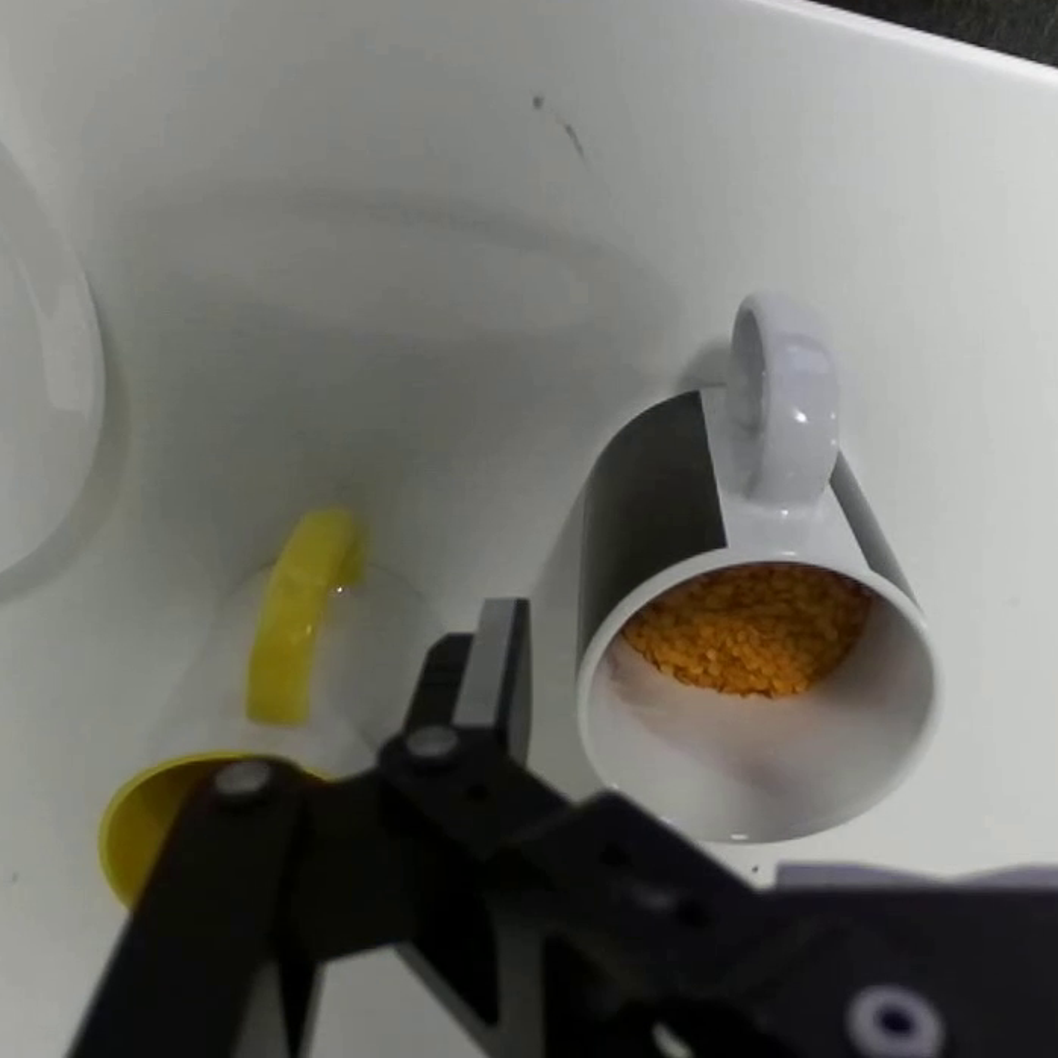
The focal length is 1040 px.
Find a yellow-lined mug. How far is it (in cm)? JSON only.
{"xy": [297, 681], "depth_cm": 26.3}
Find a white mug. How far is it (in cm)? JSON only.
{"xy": [722, 487], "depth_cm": 25.2}
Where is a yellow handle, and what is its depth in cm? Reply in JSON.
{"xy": [319, 567], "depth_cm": 27.3}
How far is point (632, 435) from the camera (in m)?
0.307
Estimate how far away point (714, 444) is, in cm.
27.4
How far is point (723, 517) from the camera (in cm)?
23.9
